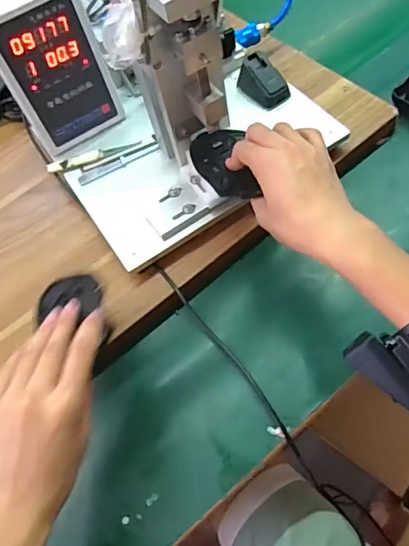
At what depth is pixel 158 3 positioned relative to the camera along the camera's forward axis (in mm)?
340

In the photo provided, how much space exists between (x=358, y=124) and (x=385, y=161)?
0.06m

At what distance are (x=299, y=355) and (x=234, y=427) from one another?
10.1cm

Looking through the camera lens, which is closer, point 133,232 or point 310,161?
point 310,161

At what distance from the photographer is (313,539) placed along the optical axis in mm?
505

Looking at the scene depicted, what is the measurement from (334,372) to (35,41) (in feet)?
1.49

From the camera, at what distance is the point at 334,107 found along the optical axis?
1.988 feet

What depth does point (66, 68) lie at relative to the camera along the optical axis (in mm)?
530

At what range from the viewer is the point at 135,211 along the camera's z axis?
536 mm

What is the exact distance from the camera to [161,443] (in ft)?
1.54

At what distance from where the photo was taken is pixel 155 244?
1.684 ft

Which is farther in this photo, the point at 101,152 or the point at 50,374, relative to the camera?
the point at 101,152

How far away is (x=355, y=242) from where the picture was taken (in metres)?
0.37

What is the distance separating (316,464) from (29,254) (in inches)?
21.69

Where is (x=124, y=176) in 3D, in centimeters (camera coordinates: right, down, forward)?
(-9.5, -11.6, 57.7)

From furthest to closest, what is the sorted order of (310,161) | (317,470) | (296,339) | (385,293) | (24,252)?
1. (317,470)
2. (24,252)
3. (296,339)
4. (310,161)
5. (385,293)

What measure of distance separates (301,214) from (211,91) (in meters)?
0.16

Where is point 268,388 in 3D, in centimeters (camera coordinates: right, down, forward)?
(6.4, 11.6, 48.4)

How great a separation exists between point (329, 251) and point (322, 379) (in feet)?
0.54

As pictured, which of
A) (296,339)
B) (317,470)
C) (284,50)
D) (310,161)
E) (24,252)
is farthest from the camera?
(317,470)

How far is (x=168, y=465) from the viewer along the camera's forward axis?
0.46 meters

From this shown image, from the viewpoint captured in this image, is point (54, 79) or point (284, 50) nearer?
point (54, 79)

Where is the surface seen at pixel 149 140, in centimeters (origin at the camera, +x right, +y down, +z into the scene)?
(-6.8, -16.4, 59.3)
